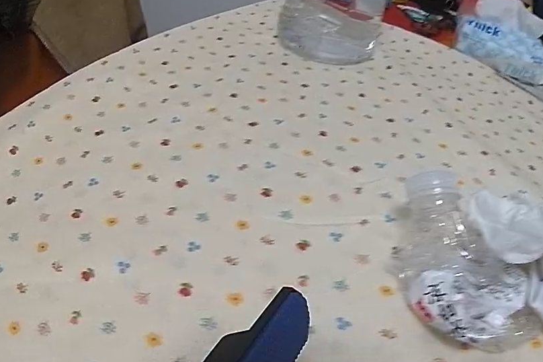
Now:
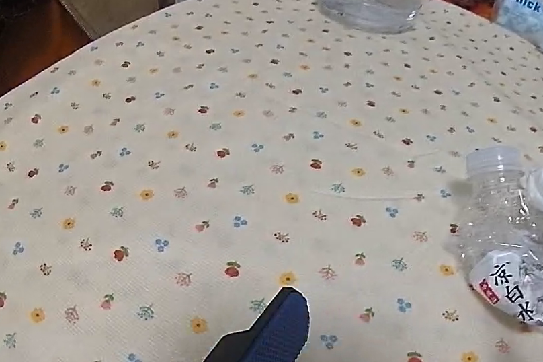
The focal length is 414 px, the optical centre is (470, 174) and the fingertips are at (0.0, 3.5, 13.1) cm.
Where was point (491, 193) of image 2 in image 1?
[430, 216]
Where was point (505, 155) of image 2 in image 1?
[442, 178]
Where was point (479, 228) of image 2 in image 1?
[416, 249]
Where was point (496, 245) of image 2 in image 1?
[431, 266]
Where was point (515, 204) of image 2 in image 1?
[451, 225]
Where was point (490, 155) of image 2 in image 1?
[426, 179]
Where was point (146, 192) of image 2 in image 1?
[111, 219]
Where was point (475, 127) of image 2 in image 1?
[425, 153]
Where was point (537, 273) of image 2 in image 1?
[473, 292]
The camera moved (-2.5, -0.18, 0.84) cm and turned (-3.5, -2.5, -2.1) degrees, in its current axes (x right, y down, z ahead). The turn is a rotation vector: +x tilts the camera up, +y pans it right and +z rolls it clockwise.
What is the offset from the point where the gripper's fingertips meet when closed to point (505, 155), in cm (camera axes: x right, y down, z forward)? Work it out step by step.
In image 1: (442, 178)
Lens distortion: small
Corrected for the turn = (442, 178) rotated by (3.5, 2.5, 2.1) degrees = (460, 152)
Parallax in x = 460 − 505 = -45 px
Pixels from centre = 460 − 470 = -10 px
Depth = (focal length × move right − pixels from centre × move ahead) ÷ parallax = (414 × (-2.5) − (-10) × 0.84) ÷ (-45) = (-1035 − (-8.4)) ÷ (-45) = -1026.6 ÷ (-45) = 22.8 cm
Right of the camera = (x − centre x) × depth ÷ focal length = (505 − 470) × 22.8 ÷ 414 = 1.9 cm
Down from the camera = (y − centre y) × depth ÷ focal length = (155 − 174) × 22.8 ÷ 414 = -1.0 cm
From the fingertips = (right, down, depth) − fingertips = (1.9, -1.0, 22.8) − (0.0, 3.5, 13.1) = (1.9, -4.5, 9.7) cm
Between the fingers? no
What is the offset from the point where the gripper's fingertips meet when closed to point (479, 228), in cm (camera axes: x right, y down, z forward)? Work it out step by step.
In image 1: (416, 249)
Lens distortion: small
Corrected for the turn = (416, 249) rotated by (3.5, 2.5, 2.1) degrees = (432, 221)
Parallax in x = 432 − 479 = -47 px
Pixels from centre = 432 − 470 = -38 px
Depth = (focal length × move right − pixels from centre × move ahead) ÷ parallax = (414 × (-2.5) − (-38) × 0.84) ÷ (-47) = (-1035 − (-31.92)) ÷ (-47) = -1003.08 ÷ (-47) = 21.3 cm
Right of the camera = (x − centre x) × depth ÷ focal length = (479 − 470) × 21.3 ÷ 414 = 0.5 cm
Down from the camera = (y − centre y) × depth ÷ focal length = (228 − 174) × 21.3 ÷ 414 = 2.8 cm
From the fingertips = (right, down, depth) − fingertips = (0.5, 2.8, 21.3) − (0.0, 3.5, 13.1) = (0.5, -0.7, 8.2) cm
Between the fingers? no
